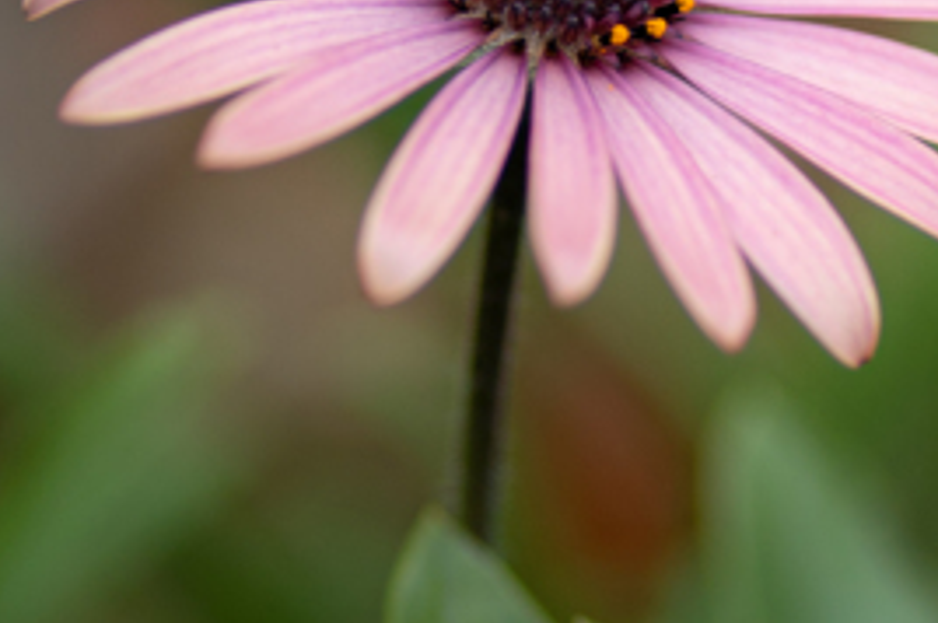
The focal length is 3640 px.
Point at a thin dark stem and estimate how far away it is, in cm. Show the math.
Pixel: (491, 348)
Edges: (474, 537), (519, 120)
Apparent size = sqrt((519 - 474)^2 + (537 - 120)^2) = 419 px
Physical size ≈ 2.1 cm
Distance = focal length * physical size / apparent size = 3640 * 2.1 / 419 = 18.2 cm
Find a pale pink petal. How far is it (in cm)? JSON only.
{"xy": [897, 85], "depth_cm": 17.8}
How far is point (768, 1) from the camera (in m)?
0.189
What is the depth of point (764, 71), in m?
0.183
